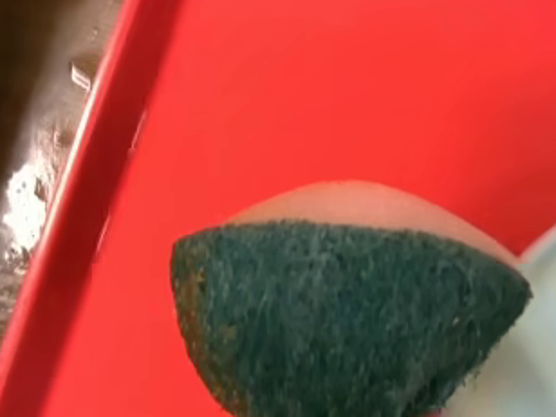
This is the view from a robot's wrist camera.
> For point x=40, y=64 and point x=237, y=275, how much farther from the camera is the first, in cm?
The gap is 11.6 centimetres.
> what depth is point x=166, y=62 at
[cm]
That's 18.7 centimetres.
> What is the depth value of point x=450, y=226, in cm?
That's 17.7 centimetres.
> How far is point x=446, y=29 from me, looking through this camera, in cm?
About 19.3 centimetres.
